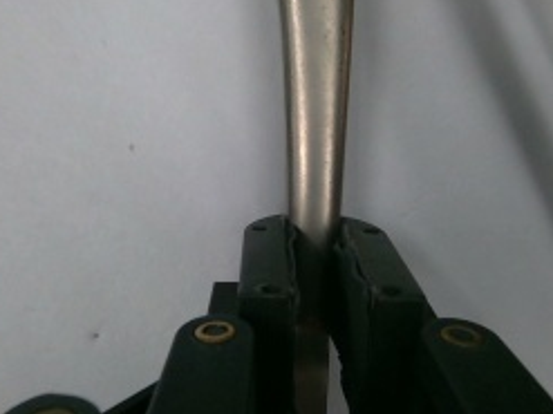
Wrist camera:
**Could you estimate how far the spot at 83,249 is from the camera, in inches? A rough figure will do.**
4in

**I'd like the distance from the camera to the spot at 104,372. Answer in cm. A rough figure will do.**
11cm

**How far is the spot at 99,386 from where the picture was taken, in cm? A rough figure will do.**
11cm

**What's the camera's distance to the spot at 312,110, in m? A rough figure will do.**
0.09m

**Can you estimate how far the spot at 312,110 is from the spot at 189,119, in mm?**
33mm

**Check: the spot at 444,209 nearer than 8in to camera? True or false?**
True

